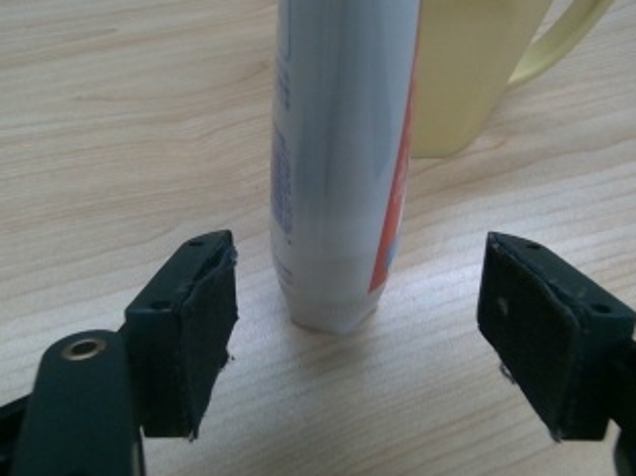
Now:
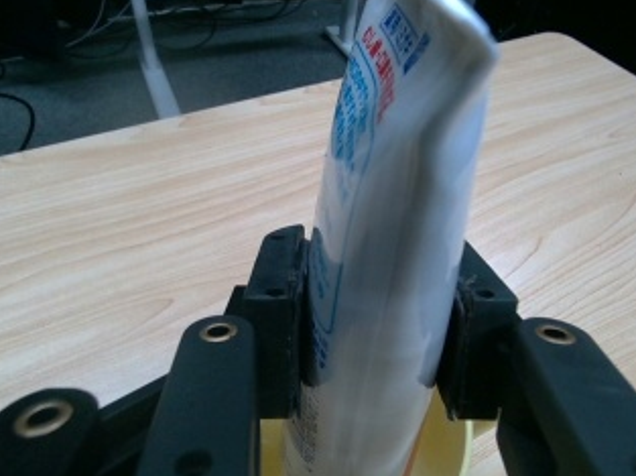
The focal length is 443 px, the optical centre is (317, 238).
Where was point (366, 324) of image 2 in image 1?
moved
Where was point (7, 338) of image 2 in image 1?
[131, 12]
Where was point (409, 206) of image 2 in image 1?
moved
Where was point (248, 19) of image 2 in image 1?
out of view
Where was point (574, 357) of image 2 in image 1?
on the gripper
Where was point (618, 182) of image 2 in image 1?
out of view
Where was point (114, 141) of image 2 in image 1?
out of view
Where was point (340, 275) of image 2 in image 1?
moved
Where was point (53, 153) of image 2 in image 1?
out of view
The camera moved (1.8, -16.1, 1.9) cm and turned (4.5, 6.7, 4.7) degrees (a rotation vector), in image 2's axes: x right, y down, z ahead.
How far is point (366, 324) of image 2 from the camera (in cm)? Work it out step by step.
Match in image 1: it moved, so can't triangulate
Depth ~ 7.1 cm
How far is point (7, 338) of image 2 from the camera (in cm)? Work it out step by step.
Match in image 1: (131, 12)
Lens distortion: small
With the camera's turn undone = (131, 12) rotated by (-4.5, -6.7, -4.7) degrees = (57, 61)
Parallax in y = 61 - 338 = -277 px
Pixels from centre = 61 - 238 = -177 px
Depth = (focal length * move down - pixels from centre * move ahead) / parallax = (443 * (-16.1) - (-177) * 1.9) / (-277) = (-7132.3 - (-336.3)) / (-277) = -6796 / (-277) = 24.5 cm
